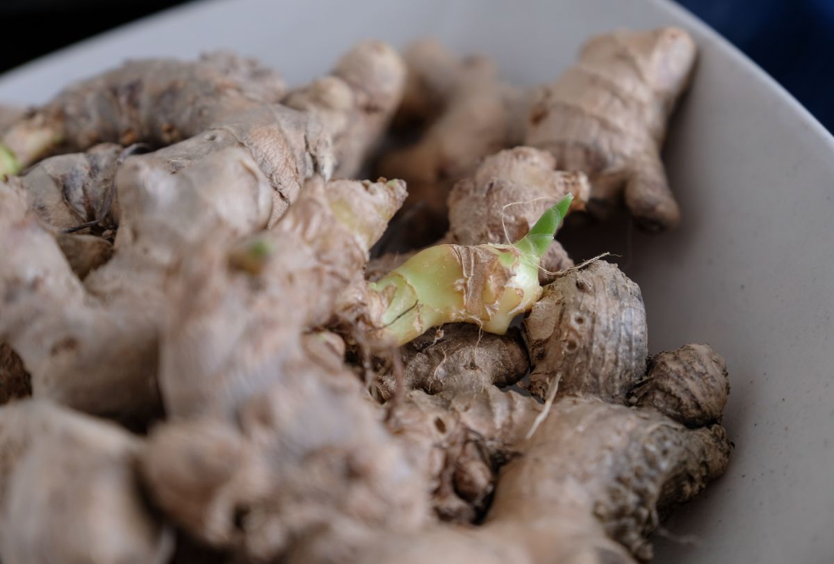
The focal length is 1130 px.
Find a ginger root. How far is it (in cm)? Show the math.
Position in the image: (462, 284)
Opposite edges: (365, 322), (567, 212)
Apparent size = sqrt((567 - 365)^2 + (322 - 212)^2) = 230 px
Real size ≈ 4.5 cm
Depth = focal length * real size / apparent size = 1130 * 4.5 / 230 = 22.1 cm
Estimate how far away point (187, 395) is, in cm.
17.2
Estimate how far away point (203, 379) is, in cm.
17.2
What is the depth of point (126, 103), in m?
0.271
